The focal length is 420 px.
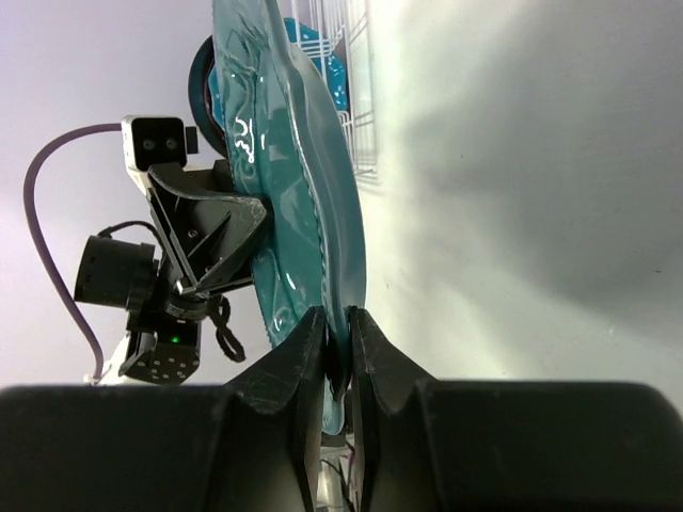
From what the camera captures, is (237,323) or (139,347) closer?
(139,347)

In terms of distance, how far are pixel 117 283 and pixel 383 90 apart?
0.324 meters

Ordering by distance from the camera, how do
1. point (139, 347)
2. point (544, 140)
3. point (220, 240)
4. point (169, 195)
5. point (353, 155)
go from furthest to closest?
1. point (353, 155)
2. point (139, 347)
3. point (169, 195)
4. point (220, 240)
5. point (544, 140)

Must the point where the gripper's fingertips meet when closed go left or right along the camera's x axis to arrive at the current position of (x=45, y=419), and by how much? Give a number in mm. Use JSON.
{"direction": "left", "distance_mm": 23}

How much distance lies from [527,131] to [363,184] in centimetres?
38.3

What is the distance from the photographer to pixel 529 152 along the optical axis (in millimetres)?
219

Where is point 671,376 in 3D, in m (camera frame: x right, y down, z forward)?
(0.123, 0.045, 0.153)

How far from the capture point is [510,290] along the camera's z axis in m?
0.253

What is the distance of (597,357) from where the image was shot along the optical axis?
18.9cm

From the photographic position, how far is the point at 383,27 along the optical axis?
42.4 centimetres

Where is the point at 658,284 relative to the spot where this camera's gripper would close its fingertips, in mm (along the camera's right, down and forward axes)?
(119, -10, 5)

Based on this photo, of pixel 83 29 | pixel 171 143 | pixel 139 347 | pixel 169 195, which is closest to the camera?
pixel 169 195

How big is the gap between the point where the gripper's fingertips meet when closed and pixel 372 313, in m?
0.492

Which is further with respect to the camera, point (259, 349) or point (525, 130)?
point (259, 349)

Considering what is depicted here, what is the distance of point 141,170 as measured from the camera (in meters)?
0.320

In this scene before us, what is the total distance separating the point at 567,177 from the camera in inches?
7.65

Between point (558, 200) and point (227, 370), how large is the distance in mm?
767

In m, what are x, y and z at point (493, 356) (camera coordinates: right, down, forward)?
(0.106, 0.070, 0.284)

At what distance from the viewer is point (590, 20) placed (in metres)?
0.170

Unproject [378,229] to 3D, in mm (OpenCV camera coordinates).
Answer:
(53, -32, 546)

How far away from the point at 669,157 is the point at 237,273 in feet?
0.752

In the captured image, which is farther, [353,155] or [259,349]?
[259,349]

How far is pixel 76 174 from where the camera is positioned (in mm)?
742

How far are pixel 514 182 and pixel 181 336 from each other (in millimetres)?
300

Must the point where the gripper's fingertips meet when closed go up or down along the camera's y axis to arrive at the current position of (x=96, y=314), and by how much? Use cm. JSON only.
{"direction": "down", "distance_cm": 9.0}

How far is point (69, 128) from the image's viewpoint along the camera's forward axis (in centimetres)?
72.9
